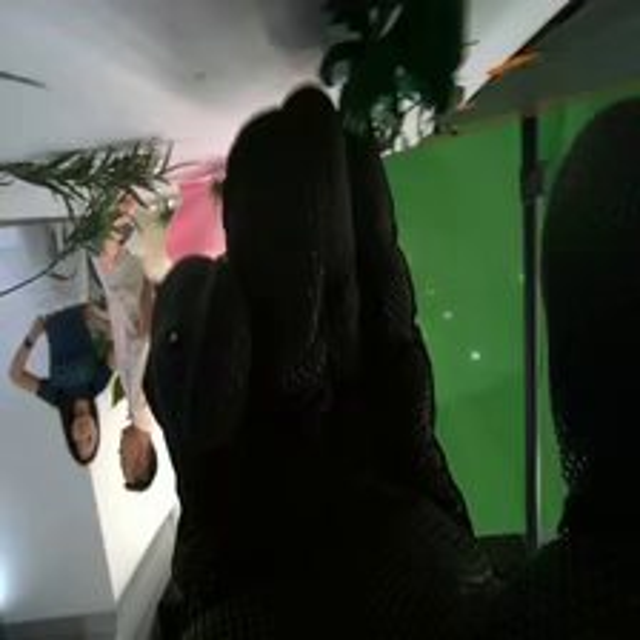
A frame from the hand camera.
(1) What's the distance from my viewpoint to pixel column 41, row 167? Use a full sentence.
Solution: In this image, the depth of pixel column 41, row 167 is roughly 119 mm.
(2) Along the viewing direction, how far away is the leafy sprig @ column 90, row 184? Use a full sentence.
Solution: The range from the camera to the leafy sprig @ column 90, row 184 is 127 mm.
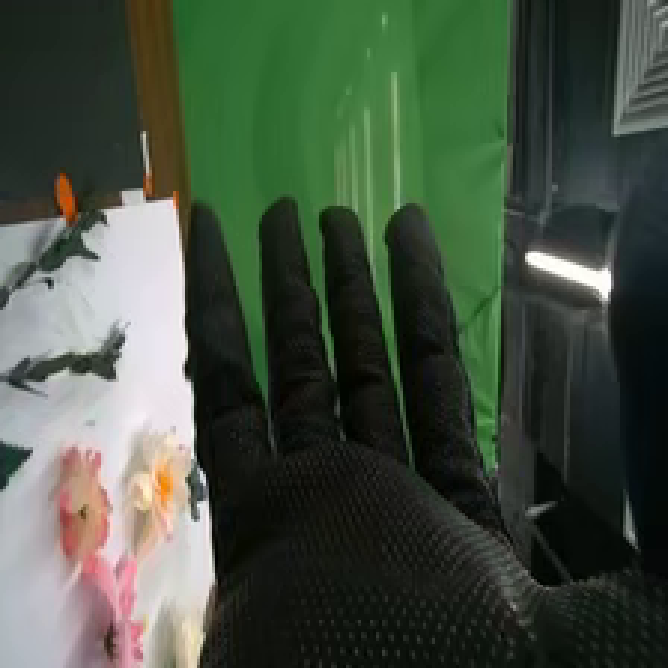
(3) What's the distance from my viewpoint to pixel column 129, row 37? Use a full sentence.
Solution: In this image, the depth of pixel column 129, row 37 is roughly 360 mm.
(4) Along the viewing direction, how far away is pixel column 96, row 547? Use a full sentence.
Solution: The range from the camera to pixel column 96, row 547 is 246 mm.
